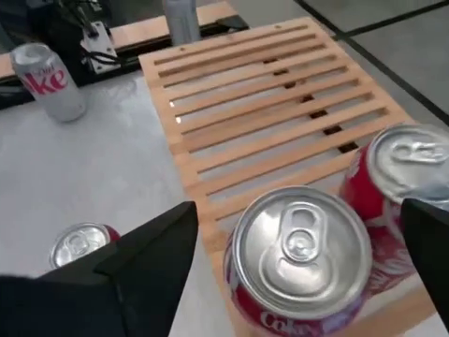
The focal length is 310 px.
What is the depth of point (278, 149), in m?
0.32
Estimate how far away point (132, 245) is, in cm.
7.2
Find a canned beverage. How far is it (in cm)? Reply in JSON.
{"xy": [38, 65], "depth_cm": 45.4}
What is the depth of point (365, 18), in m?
2.38
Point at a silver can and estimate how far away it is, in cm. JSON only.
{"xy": [173, 14], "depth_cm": 52.5}
